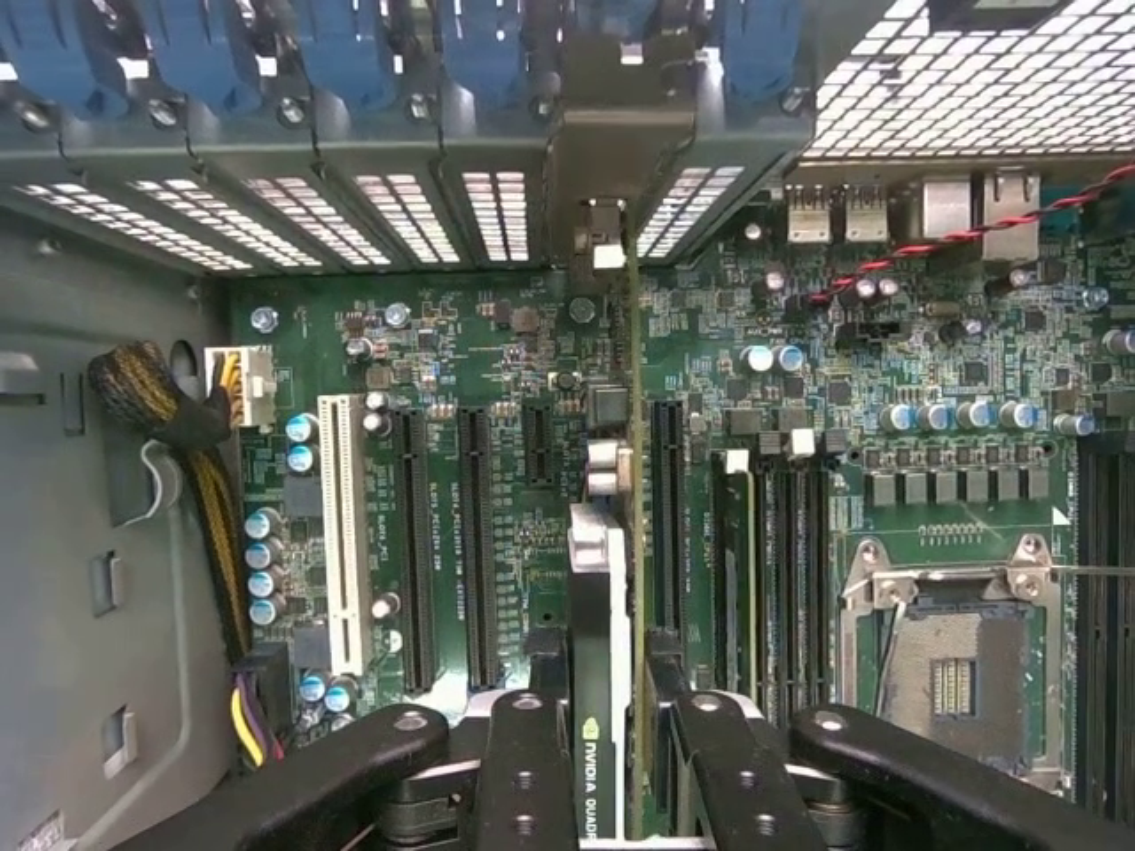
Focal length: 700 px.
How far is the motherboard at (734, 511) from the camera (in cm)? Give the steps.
Physical size ~ 27.7 cm
Opposite edges: (247, 511), (1082, 511)
Size in pixels = 1082 - 247 = 835 px
Distance from the camera = focal length * physical size / size in pixels = 700 * 27.7 / 835 = 23.2 cm
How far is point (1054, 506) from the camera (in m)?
0.233
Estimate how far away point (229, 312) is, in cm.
21.9
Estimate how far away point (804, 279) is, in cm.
22.5
